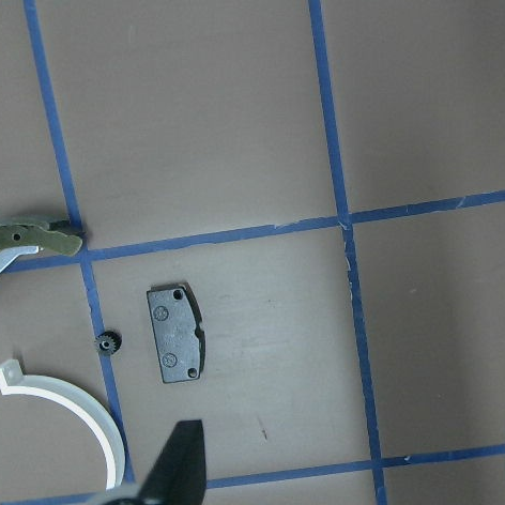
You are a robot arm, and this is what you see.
Tell me whether the jaws would still fall short of the small black bearing gear at x=109, y=341 once pushed 10 cm along their axis.
Yep
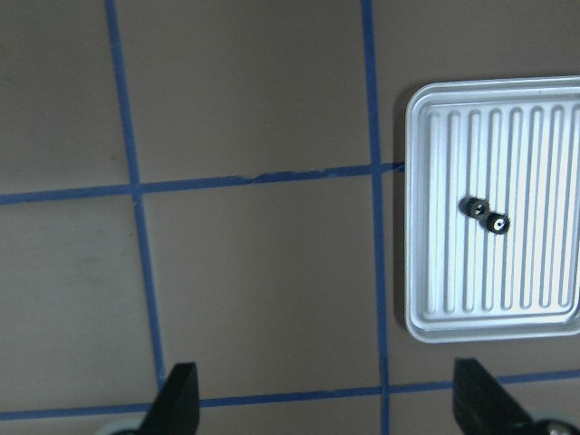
Tell me whether the jaws would still fall short of the ribbed metal tray at x=498, y=140 once pushed 20 cm along their axis.
Yep
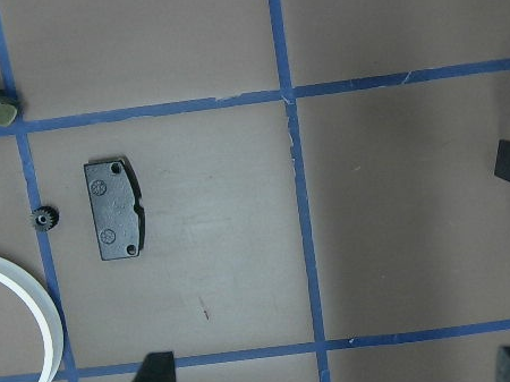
Tell me whether the jaws would still fall short of the small black bearing gear at x=44, y=218 once pushed 50 cm along their axis.
Nope
